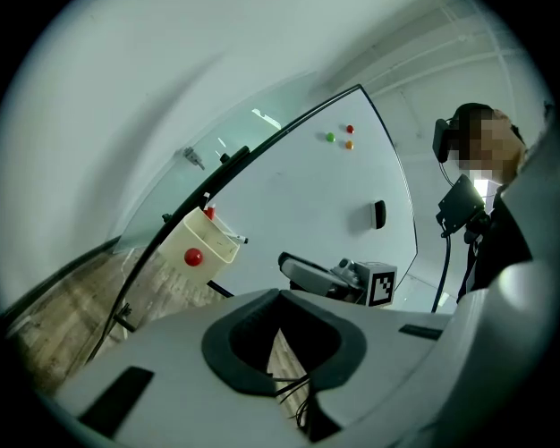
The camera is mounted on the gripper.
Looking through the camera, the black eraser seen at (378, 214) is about 16.9 inches away.
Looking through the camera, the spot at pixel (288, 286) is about 15.7 inches away.
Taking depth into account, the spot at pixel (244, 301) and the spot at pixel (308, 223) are 12.4 inches apart.
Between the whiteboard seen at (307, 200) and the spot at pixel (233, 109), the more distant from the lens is the spot at pixel (233, 109).
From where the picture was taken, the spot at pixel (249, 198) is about 12.3 inches away.
